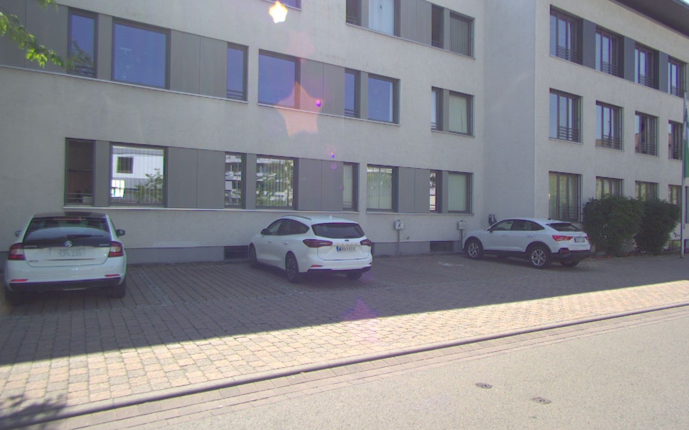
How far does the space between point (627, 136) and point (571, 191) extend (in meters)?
4.79

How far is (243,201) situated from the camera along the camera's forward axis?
45.2ft

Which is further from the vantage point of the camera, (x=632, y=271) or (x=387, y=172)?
(x=387, y=172)

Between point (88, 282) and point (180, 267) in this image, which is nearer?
point (88, 282)

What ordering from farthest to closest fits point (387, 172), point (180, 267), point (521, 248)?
point (387, 172), point (521, 248), point (180, 267)

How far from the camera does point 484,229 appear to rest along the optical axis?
617 inches

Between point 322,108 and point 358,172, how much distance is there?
2560 mm

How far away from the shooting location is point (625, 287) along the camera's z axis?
384 inches

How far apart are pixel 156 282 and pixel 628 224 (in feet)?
56.5

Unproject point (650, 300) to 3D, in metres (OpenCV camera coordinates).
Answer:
(5.81, 1.56, 8.32)

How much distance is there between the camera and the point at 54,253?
6803mm

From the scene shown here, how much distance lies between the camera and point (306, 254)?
9.26 metres

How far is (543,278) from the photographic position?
1102cm

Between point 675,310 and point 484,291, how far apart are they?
127 inches

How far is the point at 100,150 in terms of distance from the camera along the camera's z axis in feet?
38.5

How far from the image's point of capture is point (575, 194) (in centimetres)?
1886

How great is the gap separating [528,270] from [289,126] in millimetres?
8532

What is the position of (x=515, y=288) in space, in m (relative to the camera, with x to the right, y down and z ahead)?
(3.62, 1.50, 9.26)

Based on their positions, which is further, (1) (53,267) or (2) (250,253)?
(2) (250,253)

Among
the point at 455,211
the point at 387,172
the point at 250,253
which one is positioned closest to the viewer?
the point at 250,253

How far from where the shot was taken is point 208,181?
13.2m

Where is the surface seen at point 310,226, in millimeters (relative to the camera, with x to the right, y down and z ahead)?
(-736, 235, 9507)

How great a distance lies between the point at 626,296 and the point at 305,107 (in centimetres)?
1053
